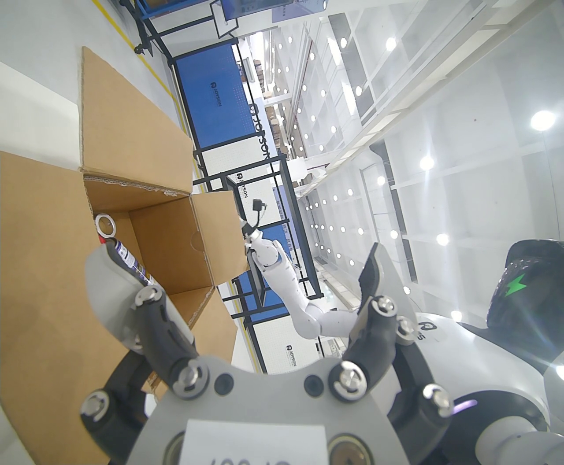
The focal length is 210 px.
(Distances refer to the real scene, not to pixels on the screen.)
Operator: Estimate the distance that separates point x=53, y=137 and point x=443, y=260.
Robot: 5.76 m
Operator: Estimate the distance that separates point x=168, y=19 and point x=394, y=65.
Robot: 4.17 m
Operator: Estimate the distance that separates point x=354, y=27 and point x=150, y=253.
Robot: 5.78 m
Operator: From this vantage point, how far off is point x=53, y=137?
Robot: 0.32 m
Operator: How much deeper does point x=460, y=266 sit in the image than point x=168, y=19?
Robot: 1.79 m
Operator: Point x=354, y=27 is how far from the camera?
Robot: 3.92 m
Operator: ok so point x=394, y=65 and point x=150, y=253, which one is further away from the camera in this shot
Robot: point x=394, y=65
Operator: From where this photo was taken, how far away is point x=443, y=260?
Robot: 4.35 m
